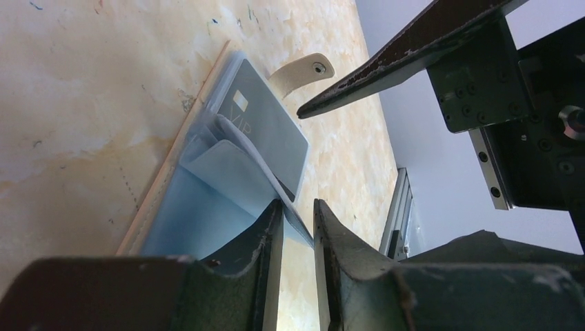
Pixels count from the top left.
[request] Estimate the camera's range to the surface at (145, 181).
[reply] 12.6 cm
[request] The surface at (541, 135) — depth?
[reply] 13.2 cm
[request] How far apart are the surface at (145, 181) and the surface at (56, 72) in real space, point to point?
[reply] 5.0 cm
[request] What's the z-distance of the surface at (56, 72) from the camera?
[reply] 10.3 cm
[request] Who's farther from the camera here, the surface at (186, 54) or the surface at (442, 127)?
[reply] The surface at (442, 127)
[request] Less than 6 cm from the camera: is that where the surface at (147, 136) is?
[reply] Nope
